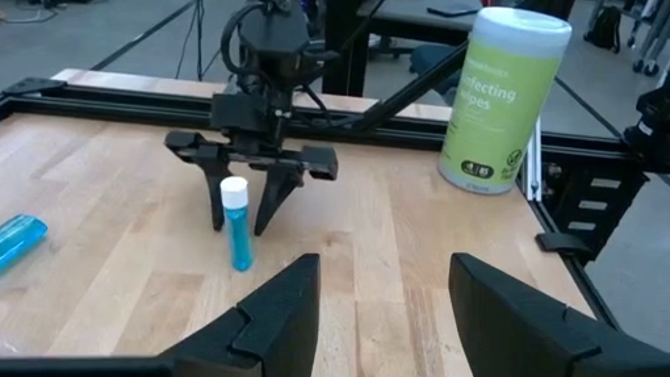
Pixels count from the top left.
<question>In the photo, does the pale green label need to be moved right or left to come in line with the stationary gripper?</question>
<answer>left</answer>
<question>Which vertical image direction should the gripper follow to keep its distance from the pale green label?</question>
<answer>down</answer>
<question>Say the robot moves its gripper 10in forward in the direction it's pointing. Would the fingertips end up past where they'd be level with the pale green label?</question>
<answer>no</answer>
